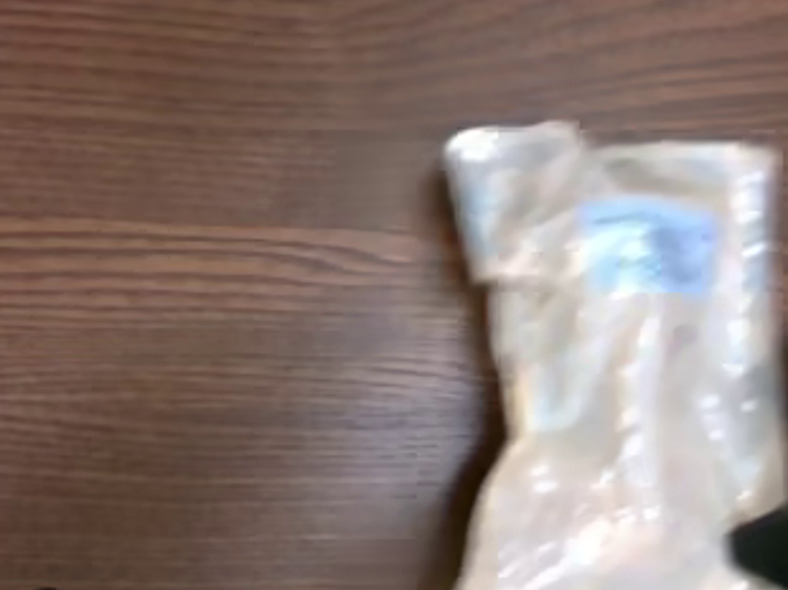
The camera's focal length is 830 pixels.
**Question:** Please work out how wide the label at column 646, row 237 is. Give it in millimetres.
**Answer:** 36 mm, roughly.

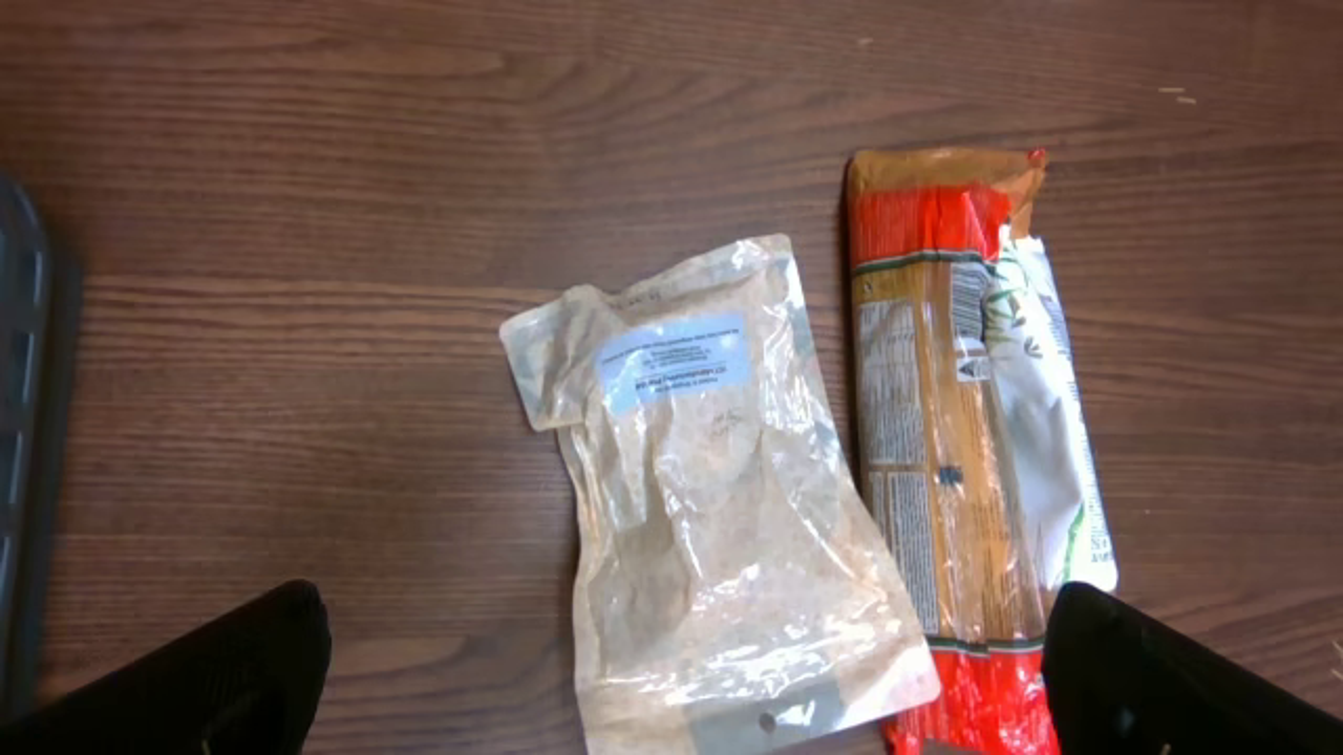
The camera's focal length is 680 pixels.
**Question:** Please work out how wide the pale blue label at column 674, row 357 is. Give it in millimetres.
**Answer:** 31 mm, roughly.

